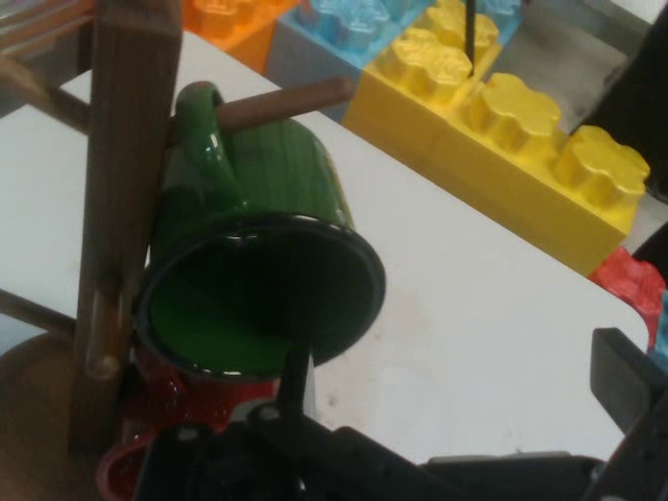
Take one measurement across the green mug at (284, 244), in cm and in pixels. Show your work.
Actual size ≈ 8.0 cm
Opposite edges: (156, 219), (381, 263)
Apparent size = √((381 − 156)² + (263 − 219)²) = 229 px
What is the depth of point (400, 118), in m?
0.96
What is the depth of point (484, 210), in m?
0.98
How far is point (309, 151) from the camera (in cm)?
24.5
